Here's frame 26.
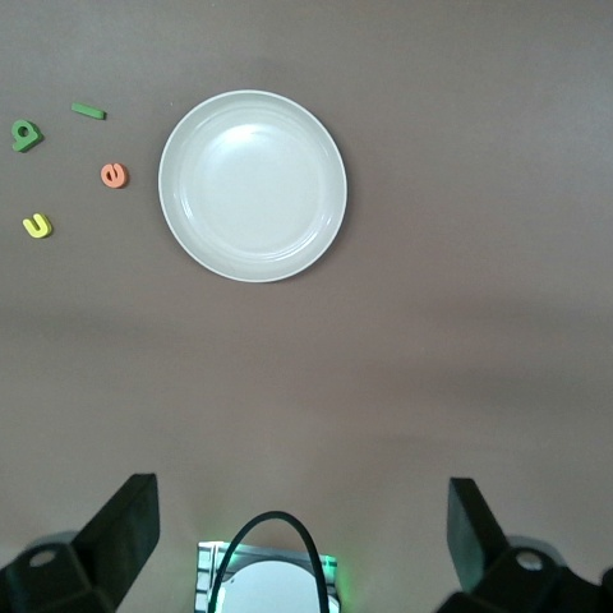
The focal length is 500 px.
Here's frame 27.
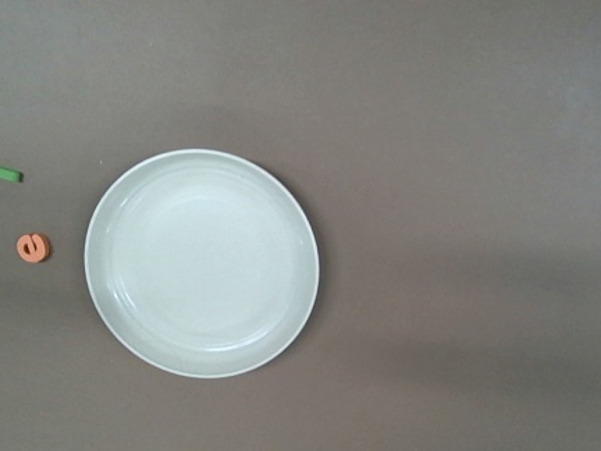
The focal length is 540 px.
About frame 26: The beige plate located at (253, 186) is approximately 20 cm in width.
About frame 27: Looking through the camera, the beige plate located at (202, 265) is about 48 cm away.
